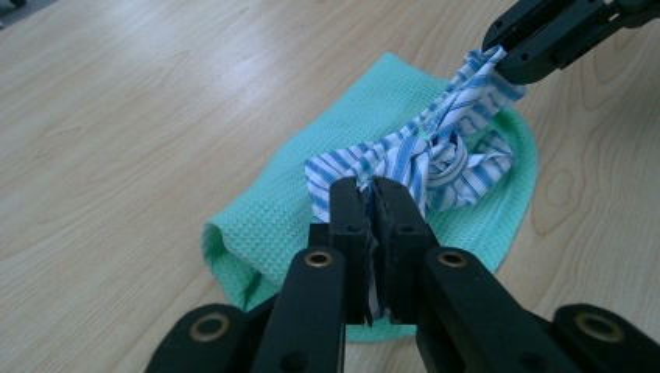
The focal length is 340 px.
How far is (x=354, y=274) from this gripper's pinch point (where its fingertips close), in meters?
0.037

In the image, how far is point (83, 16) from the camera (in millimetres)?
316

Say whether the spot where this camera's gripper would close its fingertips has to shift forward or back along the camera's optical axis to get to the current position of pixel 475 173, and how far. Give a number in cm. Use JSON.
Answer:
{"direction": "forward", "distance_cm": 4.3}

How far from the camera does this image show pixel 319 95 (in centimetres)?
23.1

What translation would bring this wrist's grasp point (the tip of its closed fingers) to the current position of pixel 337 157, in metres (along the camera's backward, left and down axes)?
(-0.059, 0.006, -0.022)

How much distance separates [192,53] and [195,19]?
5.0 centimetres

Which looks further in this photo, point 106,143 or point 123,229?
point 106,143

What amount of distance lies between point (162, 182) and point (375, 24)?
20.0 centimetres

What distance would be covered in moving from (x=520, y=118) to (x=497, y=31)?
67 mm

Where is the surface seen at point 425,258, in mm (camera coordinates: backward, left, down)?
(-72, -20, 15)

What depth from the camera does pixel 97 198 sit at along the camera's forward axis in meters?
0.199

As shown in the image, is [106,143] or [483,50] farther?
[106,143]

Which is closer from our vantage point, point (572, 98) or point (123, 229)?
point (123, 229)

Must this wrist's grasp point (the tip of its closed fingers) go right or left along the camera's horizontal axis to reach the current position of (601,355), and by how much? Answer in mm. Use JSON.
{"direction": "right", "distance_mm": 31}

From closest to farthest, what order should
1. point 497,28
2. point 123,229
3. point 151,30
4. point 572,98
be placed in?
point 497,28
point 123,229
point 572,98
point 151,30

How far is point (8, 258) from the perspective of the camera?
0.182 meters

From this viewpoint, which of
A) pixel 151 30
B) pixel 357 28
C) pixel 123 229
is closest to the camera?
pixel 123 229

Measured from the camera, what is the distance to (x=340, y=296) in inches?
2.42

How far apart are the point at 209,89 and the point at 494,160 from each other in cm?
19.4

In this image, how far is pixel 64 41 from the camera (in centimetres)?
29.5

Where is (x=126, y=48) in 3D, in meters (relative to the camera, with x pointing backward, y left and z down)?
(-0.281, 0.171, -0.116)

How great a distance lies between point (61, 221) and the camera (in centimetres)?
19.2

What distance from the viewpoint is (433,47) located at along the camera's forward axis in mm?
249

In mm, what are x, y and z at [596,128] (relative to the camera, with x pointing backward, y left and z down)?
(-195, -155, -34)

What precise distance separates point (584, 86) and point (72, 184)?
32.7cm

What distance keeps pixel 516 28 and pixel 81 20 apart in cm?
36.3

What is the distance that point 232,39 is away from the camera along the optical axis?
0.276 meters
